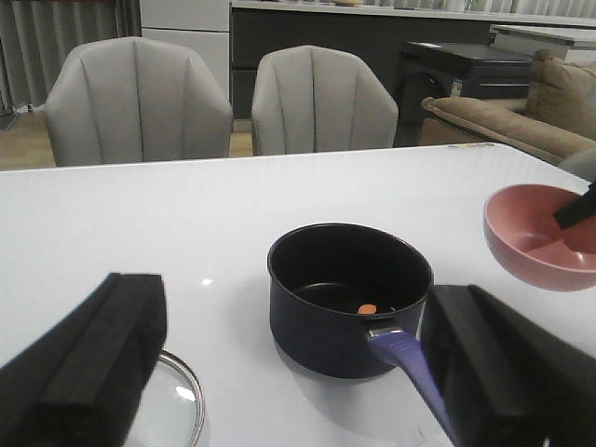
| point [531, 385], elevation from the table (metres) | 0.290 |
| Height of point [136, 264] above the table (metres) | 0.000 |
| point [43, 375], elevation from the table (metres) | 0.288 |
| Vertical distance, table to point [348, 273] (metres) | 0.024 |
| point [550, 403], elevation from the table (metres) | 0.290 |
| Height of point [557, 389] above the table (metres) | 0.294 |
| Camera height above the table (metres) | 0.347 |
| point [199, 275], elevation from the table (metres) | 0.000 |
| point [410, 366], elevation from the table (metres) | 0.096 |
